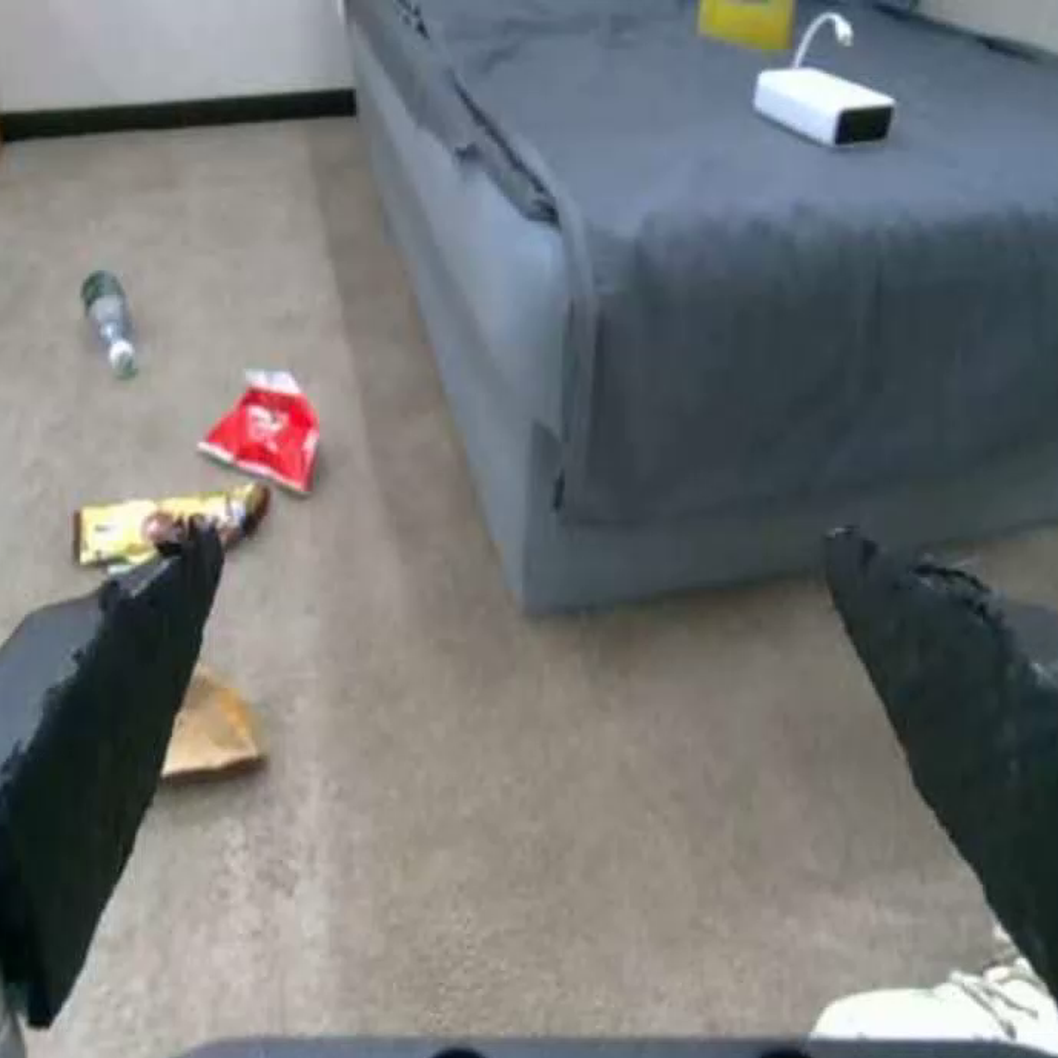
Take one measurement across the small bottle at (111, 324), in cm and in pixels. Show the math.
Real size ≈ 14.7 cm
Opposite edges: (94, 271), (129, 376)
Size in the image = √((129 - 94)² + (376 - 271)²) = 111 px
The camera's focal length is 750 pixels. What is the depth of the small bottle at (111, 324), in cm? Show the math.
Depth = focal length × real size / size in the image = 750 × 14.7 / 111 = 99.3 cm
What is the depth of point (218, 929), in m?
0.550
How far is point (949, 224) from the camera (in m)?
0.592
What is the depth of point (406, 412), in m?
1.002
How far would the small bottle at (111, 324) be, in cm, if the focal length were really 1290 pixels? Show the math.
Depth = focal length × real size / size in the image = 1290 × 14.7 / 111 = 170.8 cm
